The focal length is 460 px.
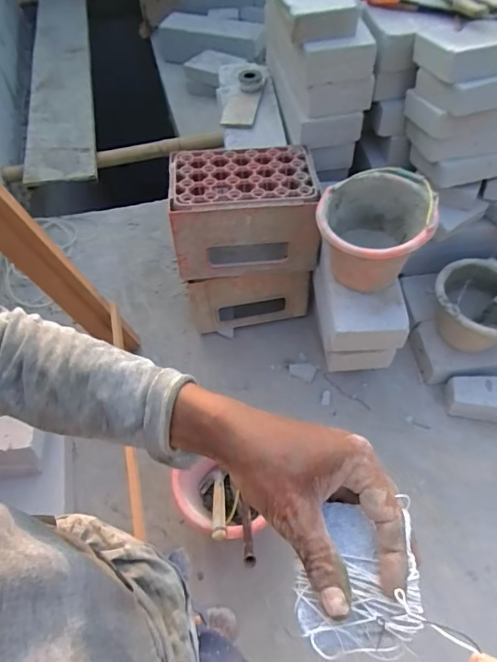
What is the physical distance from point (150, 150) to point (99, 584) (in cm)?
230.9

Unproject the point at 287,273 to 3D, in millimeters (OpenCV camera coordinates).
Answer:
(128, -189, 1489)

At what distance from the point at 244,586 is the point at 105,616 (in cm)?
105.7

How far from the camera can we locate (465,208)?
1.49 metres

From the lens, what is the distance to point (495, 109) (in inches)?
48.69

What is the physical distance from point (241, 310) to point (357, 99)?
78.3 cm

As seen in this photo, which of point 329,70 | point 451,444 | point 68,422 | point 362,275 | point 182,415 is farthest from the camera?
point 451,444

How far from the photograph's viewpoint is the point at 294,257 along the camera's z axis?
1.43m

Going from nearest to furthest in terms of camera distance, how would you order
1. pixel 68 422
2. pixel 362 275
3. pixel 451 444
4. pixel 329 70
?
pixel 68 422 → pixel 362 275 → pixel 329 70 → pixel 451 444

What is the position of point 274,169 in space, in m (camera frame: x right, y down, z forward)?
(0.079, -0.484, 1.358)

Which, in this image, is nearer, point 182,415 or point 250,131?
point 182,415

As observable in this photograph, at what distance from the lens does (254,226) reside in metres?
1.33

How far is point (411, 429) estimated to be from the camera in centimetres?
149.1

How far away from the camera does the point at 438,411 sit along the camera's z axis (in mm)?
1509

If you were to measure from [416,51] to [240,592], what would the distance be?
5.250 feet

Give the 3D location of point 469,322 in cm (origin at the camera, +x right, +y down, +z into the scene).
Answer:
(68.3, -2.7, 139.8)

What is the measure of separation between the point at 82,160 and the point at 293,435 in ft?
7.32

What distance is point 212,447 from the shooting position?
30.8cm

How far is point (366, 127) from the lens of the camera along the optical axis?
4.893 ft

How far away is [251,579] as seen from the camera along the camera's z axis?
1275 millimetres

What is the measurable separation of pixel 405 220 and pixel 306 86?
0.52m

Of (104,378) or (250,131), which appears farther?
(250,131)

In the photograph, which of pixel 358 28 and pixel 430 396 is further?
pixel 430 396
